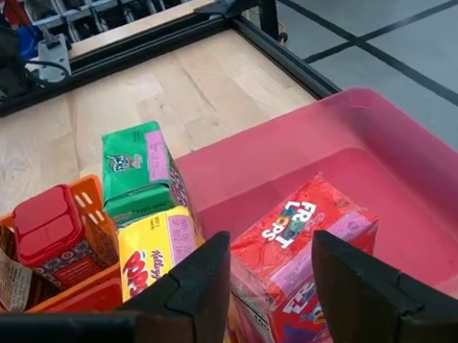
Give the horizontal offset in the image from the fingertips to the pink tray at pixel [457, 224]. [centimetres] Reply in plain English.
Lining my fingers up with the pink tray at pixel [457, 224] takes a sideways move of 16.4 centimetres right.
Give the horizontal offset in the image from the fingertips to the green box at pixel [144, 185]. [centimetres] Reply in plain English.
Lining my fingers up with the green box at pixel [144, 185] takes a sideways move of 6.6 centimetres left.
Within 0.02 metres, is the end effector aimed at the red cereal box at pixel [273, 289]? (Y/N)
N.
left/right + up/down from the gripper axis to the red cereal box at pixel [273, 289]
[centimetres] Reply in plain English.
Aligning the claw with the red cereal box at pixel [273, 289] in the gripper's own frame takes 0.4 centimetres right and 3.5 centimetres down.
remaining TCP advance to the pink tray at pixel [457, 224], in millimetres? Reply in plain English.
Measured along the approach axis, the fingertips are short of the pink tray at pixel [457, 224] by 145 millimetres.
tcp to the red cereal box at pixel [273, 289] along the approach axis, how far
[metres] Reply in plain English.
Projected onto the approach axis, the distance from the fingertips to the red cereal box at pixel [273, 289] comes to 0.022 metres.
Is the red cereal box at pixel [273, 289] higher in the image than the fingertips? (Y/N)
N.
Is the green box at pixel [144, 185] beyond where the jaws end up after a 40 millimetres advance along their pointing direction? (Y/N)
Y.
